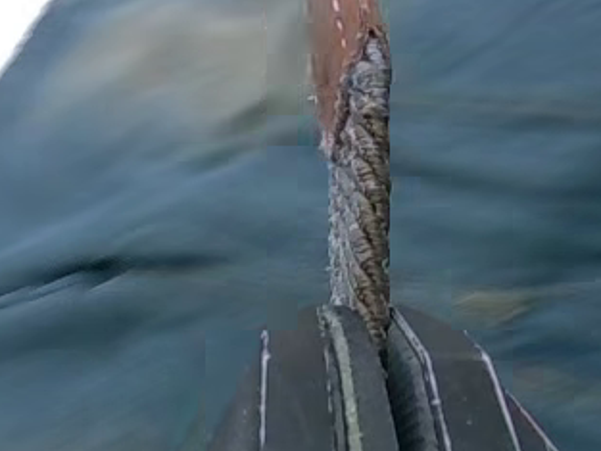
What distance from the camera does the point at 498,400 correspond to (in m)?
0.070

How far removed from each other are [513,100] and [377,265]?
22.0cm

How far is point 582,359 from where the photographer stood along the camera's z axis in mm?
203

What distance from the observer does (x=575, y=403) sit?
0.195m

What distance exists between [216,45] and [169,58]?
24mm

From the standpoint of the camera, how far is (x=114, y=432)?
0.858ft

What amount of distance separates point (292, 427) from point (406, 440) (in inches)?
0.42

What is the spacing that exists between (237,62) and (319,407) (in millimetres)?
311

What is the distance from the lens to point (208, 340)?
0.876ft

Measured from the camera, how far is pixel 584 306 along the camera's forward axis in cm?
21.4

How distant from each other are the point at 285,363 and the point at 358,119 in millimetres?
32

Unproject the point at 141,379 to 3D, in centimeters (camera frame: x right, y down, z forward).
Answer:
(-5.7, 5.5, 26.9)

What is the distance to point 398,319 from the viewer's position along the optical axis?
3.29 inches

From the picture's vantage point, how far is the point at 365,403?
67mm

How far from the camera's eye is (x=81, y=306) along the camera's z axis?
0.296 m

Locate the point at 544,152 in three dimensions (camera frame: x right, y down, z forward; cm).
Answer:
(8.4, -2.5, 26.2)

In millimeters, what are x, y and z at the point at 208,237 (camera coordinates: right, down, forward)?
(-36, 5, 296)
